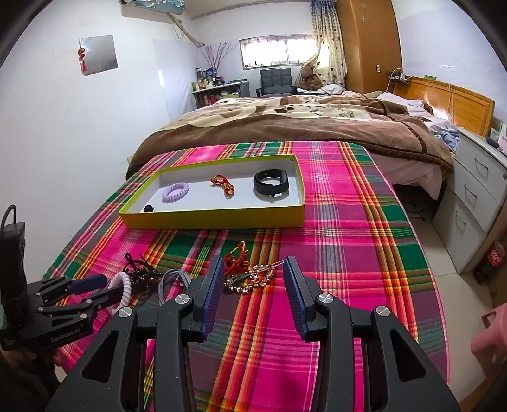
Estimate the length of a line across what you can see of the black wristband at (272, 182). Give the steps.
Real span ~ 5.1 cm
Opposite edges: (254, 185), (288, 181)
Apparent span = sqrt((288 - 254)**2 + (185 - 181)**2) = 34 px
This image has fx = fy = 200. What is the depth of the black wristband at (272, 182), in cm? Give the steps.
Distance = focal length * real span / apparent span = 200 * 5.1 / 34 = 30.0 cm
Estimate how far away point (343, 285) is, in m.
0.164
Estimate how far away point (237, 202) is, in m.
0.286
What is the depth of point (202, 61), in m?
2.311
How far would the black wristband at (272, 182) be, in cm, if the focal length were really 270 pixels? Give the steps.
Distance = focal length * real span / apparent span = 270 * 5.1 / 34 = 40.5 cm
